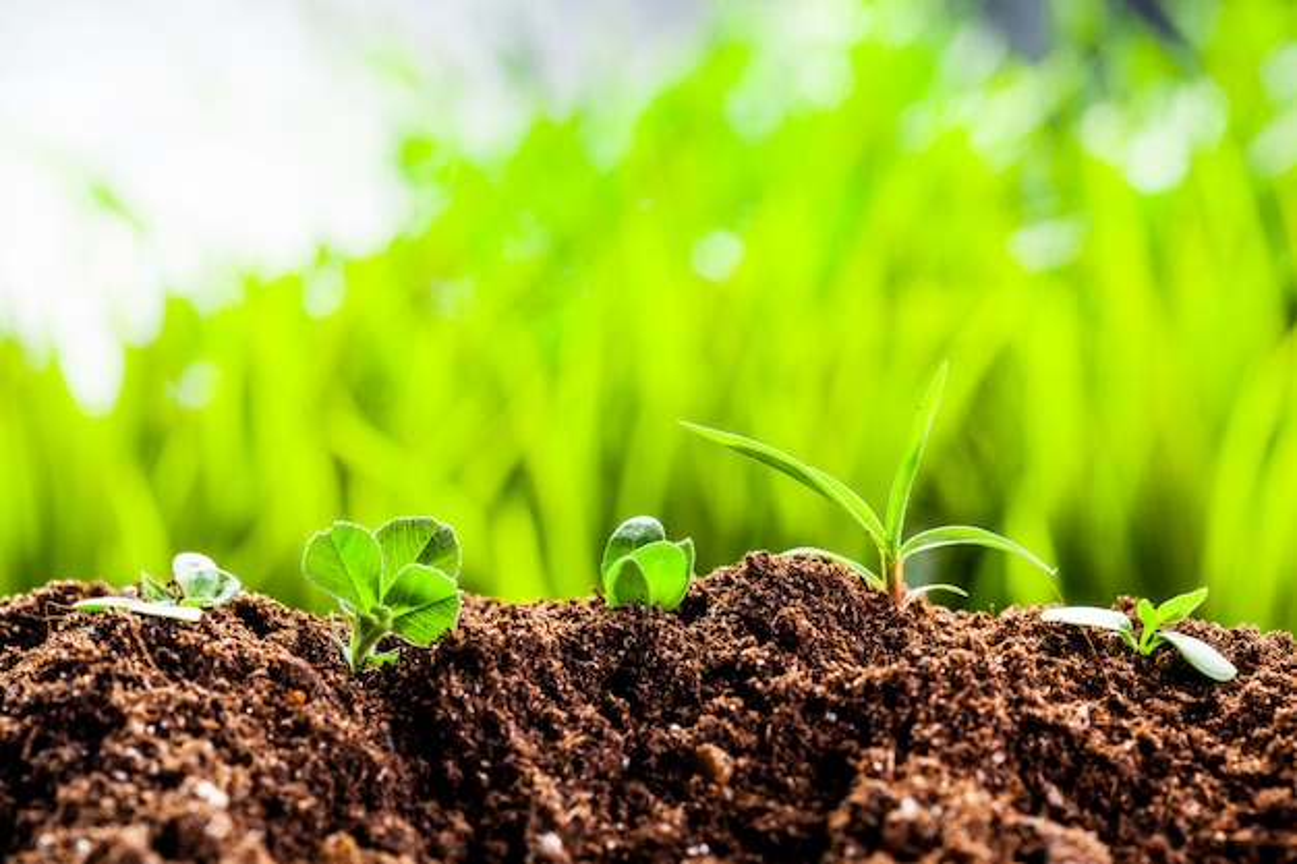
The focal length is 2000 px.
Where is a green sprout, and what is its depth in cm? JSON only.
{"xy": [867, 516], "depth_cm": 32.6}
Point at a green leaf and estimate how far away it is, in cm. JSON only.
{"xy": [798, 475], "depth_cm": 32.1}
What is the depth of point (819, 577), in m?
0.327
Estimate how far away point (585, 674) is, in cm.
30.6
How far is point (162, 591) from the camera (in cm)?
31.1
